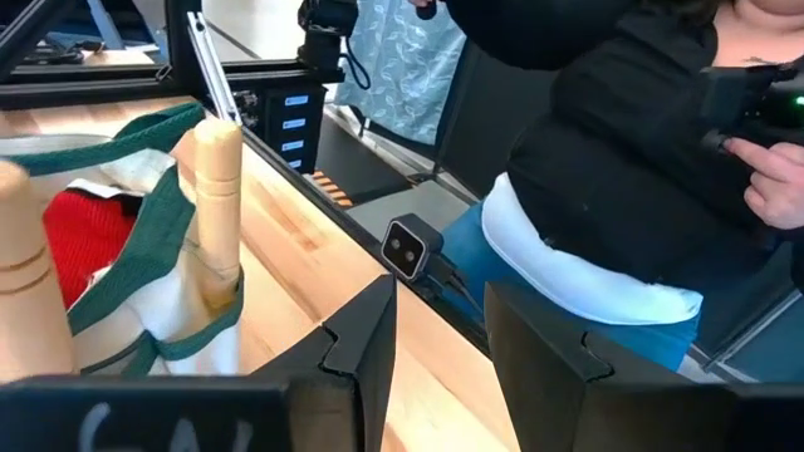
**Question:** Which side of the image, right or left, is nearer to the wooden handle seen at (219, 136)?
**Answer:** Left

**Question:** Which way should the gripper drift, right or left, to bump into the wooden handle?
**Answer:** Left

